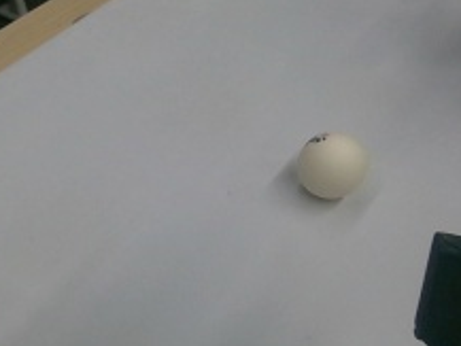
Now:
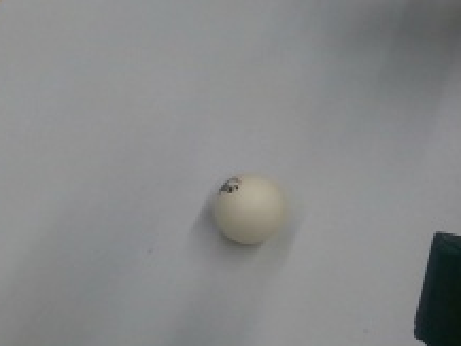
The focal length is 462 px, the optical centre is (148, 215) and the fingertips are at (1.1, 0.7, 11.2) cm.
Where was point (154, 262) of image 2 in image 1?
[231, 202]
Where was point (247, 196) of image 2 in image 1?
[332, 150]
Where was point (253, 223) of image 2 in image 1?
[335, 174]
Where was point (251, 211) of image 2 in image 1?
[335, 162]
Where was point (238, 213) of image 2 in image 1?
[323, 161]
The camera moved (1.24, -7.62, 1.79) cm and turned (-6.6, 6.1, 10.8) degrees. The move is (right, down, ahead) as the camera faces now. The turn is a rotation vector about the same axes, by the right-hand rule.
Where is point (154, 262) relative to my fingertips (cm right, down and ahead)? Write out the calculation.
Same point in image 1: (231, 202)
Lens distortion: small
With the camera's turn undone = (231, 202) rotated by (6.6, -6.1, -10.8) degrees = (173, 138)
Disparity in y = 138 − 262 = -124 px
Pixels from centre = 138 − 215 = -77 px
Depth = (focal length × move down − pixels from centre × move ahead) ÷ disparity = (462 × (-7.62) − (-77) × 1.79) ÷ (-124) = (-3520.44 − (-137.83)) ÷ (-124) = -3382.61 ÷ (-124) = 27.3 cm
Right of the camera = (x − centre x) × depth ÷ focal length = (154 − 148) × 27.3 ÷ 462 = 0.4 cm
Down from the camera = (y − centre y) × depth ÷ focal length = (262 − 215) × 27.3 ÷ 462 = 2.8 cm
From the fingertips = (right, down, depth) − fingertips = (0.4, 2.8, 27.3) − (1.1, 0.7, 11.2) = (-0.7, 2.1, 16.1) cm
Would closing now pinch that exact spot? no
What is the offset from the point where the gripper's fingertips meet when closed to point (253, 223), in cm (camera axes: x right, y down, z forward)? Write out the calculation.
Same point in image 1: (335, 174)
Lens distortion: small
With the camera's turn undone = (335, 174) rotated by (6.6, -6.1, -10.8) degrees = (268, 93)
Disparity in y = 93 − 223 = -130 px
Pixels from centre = 93 − 215 = -122 px
Depth = (focal length × move down − pixels from centre × move ahead) ÷ disparity = (462 × (-7.62) − (-122) × 1.79) ÷ (-130) = (-3520.44 − (-218.38)) ÷ (-130) = -3302.06 ÷ (-130) = 25.4 cm
Right of the camera = (x − centre x) × depth ÷ focal length = (253 − 148) × 25.4 ÷ 462 = 5.8 cm
Down from the camera = (y − centre y) × depth ÷ focal length = (223 − 215) × 25.4 ÷ 462 = 0.4 cm
From the fingertips = (right, down, depth) − fingertips = (5.8, 0.4, 25.4) − (1.1, 0.7, 11.2) = (4.7, -0.3, 14.2) cm
Would closing now pinch that exact spot? no
